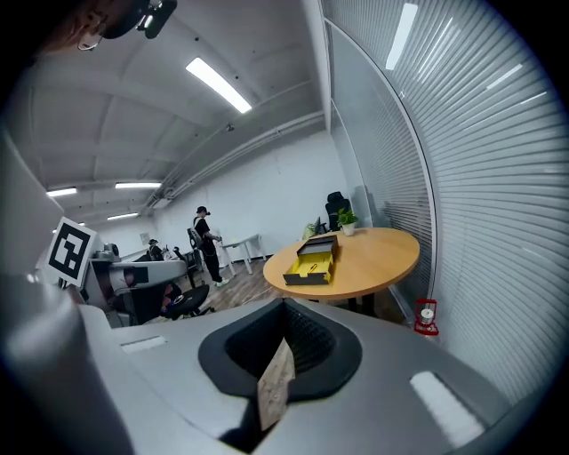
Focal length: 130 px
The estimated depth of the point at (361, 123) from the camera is 3.1ft.
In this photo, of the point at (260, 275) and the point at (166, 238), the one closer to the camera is the point at (260, 275).
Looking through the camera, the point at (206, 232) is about 7.7ft away.
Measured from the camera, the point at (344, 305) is 4.0ft away.
